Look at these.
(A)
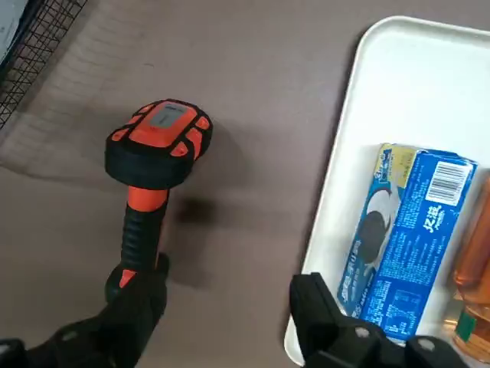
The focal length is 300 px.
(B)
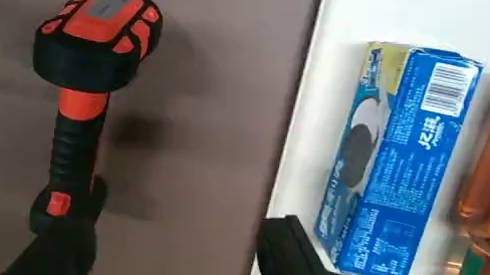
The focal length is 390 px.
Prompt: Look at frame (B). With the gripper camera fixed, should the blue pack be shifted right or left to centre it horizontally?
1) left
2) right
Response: 1) left

